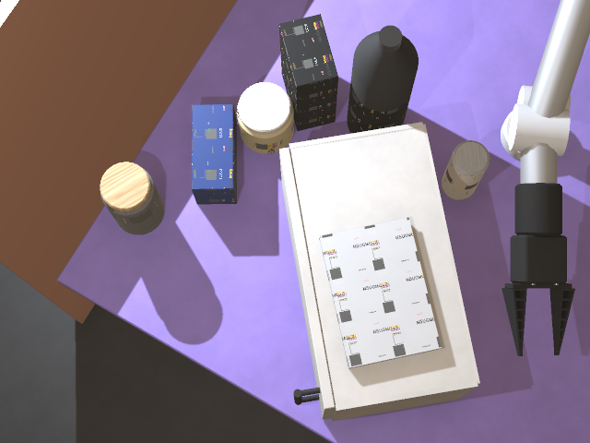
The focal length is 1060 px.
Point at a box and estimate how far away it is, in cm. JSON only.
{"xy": [214, 154], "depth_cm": 155.3}
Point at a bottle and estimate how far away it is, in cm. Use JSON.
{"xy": [381, 80], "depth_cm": 140.2}
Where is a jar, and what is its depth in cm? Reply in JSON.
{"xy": [132, 197], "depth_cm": 147.5}
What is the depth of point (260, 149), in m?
1.611
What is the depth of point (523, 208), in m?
1.338
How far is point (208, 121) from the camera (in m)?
1.566
